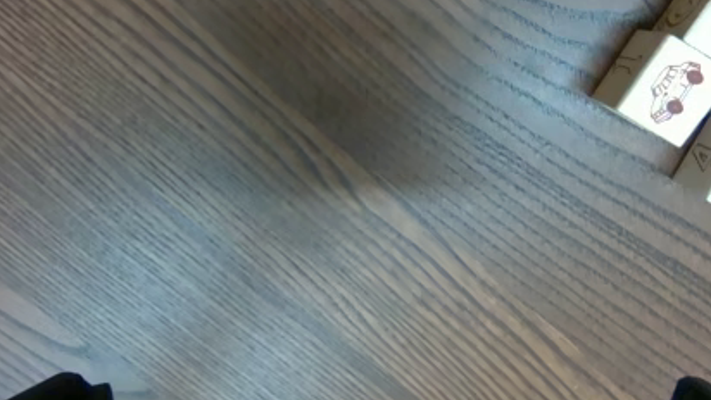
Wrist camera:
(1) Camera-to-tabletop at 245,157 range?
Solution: 24.4 cm.
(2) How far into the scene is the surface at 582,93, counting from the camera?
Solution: 22.8 cm.
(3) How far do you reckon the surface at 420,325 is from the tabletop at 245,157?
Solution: 11.3 cm.
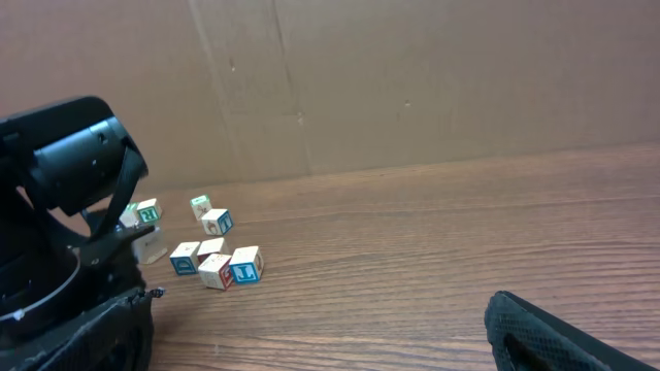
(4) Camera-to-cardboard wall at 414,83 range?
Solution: 55.4 cm.
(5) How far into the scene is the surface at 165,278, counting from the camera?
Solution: 43.4 cm.
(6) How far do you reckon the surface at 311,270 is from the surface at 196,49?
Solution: 44.3 cm.
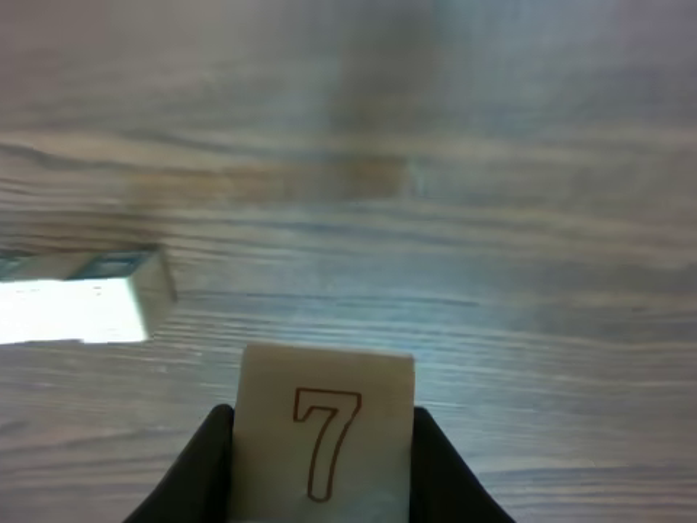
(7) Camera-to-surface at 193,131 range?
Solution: 18.7 cm.
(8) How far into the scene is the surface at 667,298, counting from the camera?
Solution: 19.9 cm.
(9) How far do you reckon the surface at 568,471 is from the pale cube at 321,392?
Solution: 21.9 cm.
